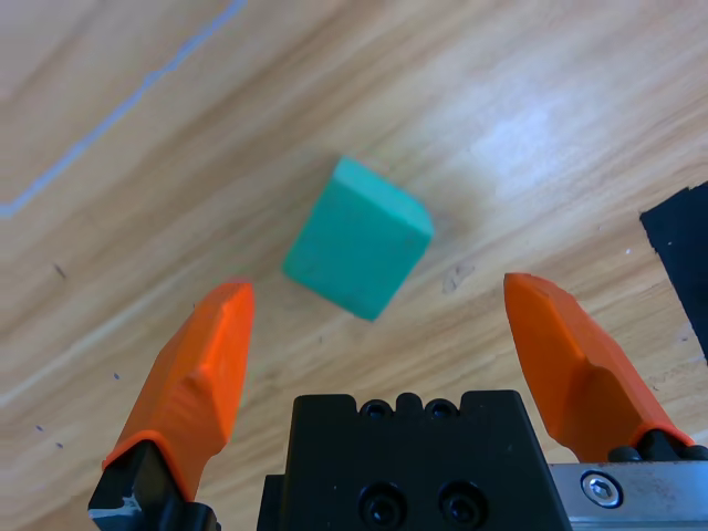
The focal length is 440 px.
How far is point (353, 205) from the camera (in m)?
0.142
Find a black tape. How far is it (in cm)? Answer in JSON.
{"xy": [679, 253], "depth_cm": 18.3}
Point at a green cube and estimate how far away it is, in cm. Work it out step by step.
Pixel: (358, 238)
Edge pixels: (311, 213), (411, 269)
Span in the image = √((411 - 311)² + (269 - 213)²) = 115 px
Physical span ≈ 3.9 cm
Depth = focal length × physical span / span in the image = 440 × 3.9 / 115 = 14.9 cm
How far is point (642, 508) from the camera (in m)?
0.064
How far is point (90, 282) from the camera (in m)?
0.208
